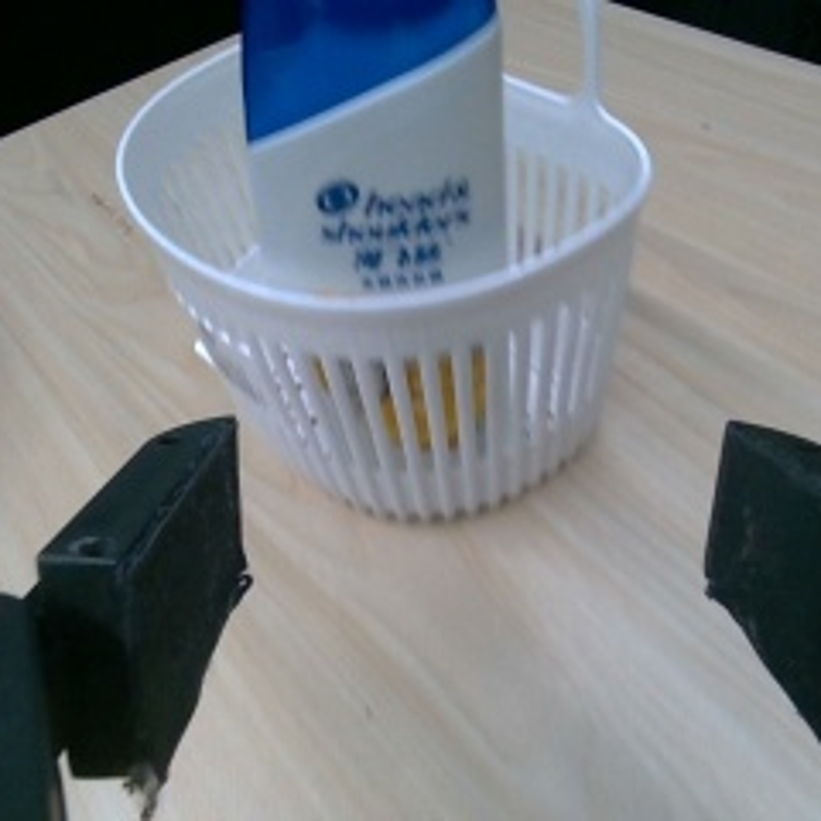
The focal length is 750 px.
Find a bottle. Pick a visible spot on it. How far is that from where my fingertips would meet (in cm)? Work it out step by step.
Where the fingertips would meet: at (460, 467), depth ~ 11.2 cm
Bottle: at (371, 73), depth ~ 13.9 cm
Forward = object depth - fingertip depth = 13.9 - 11.2 = 2.7 cm
Right of the fingertips ~ -1.5 cm
Down from the fingertips ~ -7.2 cm
Straight-line distance = sqrt(forward**2 + right**2 + down**2) = sqrt(2.7**2 + (-1.5)**2 + (-7.2)**2) = 7.8 cm
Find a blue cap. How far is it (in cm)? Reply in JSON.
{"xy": [326, 46], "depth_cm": 13.9}
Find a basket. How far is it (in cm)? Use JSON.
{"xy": [422, 395], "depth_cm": 19.6}
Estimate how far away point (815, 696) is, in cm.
7.7
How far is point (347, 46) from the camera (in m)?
0.14
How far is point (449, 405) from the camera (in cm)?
20.2
